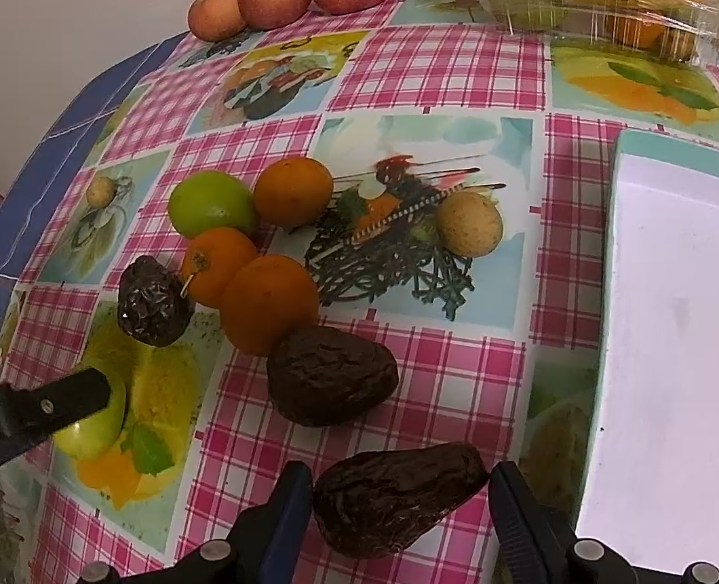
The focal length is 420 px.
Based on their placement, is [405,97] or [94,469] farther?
[405,97]

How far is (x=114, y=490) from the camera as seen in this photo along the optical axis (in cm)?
16.4

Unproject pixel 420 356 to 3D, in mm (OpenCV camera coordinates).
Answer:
(22, 24, 150)

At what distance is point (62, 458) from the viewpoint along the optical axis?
0.19 metres

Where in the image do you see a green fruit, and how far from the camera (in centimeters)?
[213,203], 18.5 centimeters

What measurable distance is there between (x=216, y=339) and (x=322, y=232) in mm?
69

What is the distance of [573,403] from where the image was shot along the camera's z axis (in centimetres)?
12.5

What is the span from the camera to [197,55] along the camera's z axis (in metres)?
0.37

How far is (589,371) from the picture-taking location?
12.8 cm

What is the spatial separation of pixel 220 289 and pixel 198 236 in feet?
0.09

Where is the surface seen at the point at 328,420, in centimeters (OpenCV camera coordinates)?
(-1.1, 4.2, 13.3)

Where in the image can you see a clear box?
(610, 16)

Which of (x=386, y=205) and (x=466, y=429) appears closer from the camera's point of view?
(x=466, y=429)

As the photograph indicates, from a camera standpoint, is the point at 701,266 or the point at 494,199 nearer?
the point at 701,266

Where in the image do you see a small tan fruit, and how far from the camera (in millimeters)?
(468, 222), 146 millimeters

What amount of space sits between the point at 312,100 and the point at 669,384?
243 mm

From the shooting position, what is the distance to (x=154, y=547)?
14.4 centimetres

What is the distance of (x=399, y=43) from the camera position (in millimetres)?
255

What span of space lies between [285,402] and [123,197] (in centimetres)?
24.0

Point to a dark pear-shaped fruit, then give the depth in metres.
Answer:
(399, 501), 0.101 metres

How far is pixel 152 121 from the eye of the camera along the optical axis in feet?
1.03
